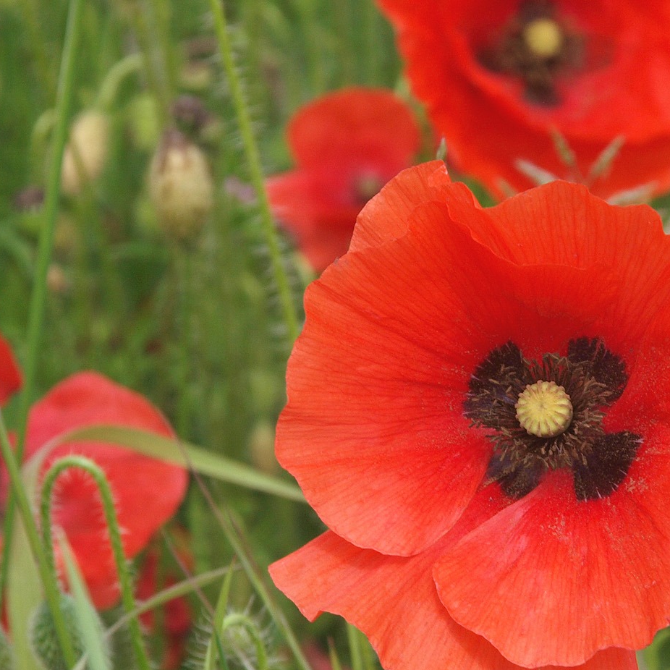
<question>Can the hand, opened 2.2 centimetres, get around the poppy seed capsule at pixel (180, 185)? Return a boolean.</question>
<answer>True</answer>
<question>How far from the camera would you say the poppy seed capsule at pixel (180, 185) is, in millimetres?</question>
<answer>341</answer>
